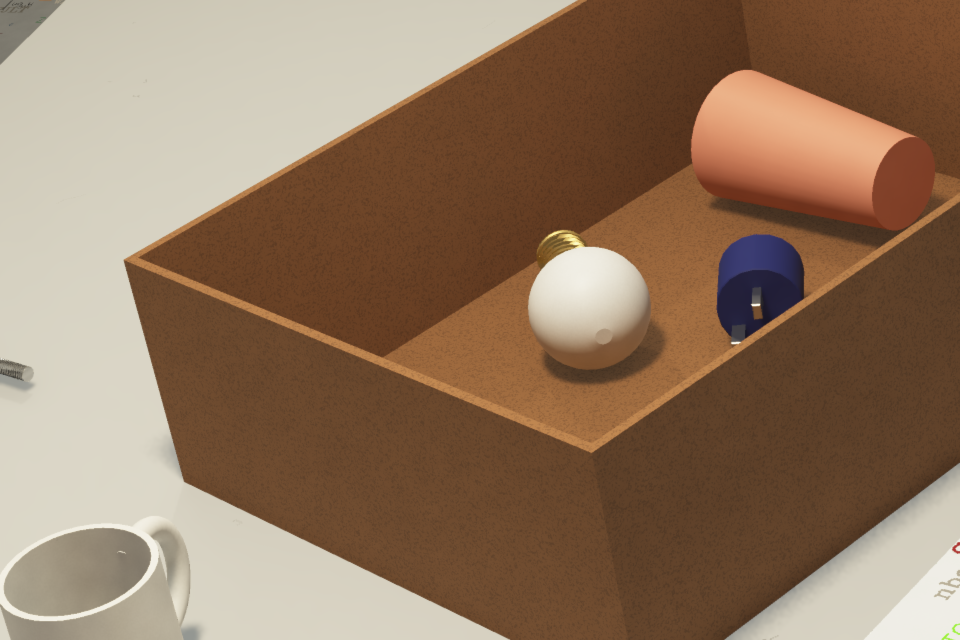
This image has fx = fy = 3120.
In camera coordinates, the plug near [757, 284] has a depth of 1.44 metres.
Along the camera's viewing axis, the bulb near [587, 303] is 1.43 metres out.
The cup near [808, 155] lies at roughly 1.51 metres from the camera.
